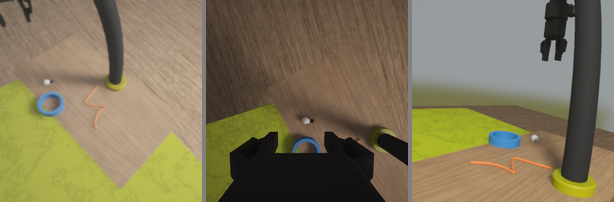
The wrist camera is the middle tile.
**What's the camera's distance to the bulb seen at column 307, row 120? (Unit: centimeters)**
around 41 cm

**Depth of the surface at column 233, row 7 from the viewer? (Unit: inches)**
around 43 in

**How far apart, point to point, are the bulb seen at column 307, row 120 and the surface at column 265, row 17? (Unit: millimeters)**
around 1175 mm

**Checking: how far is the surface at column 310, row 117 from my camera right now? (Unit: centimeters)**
around 43 cm

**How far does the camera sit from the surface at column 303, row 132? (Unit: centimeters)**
around 43 cm

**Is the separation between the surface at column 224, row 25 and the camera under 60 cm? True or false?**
false

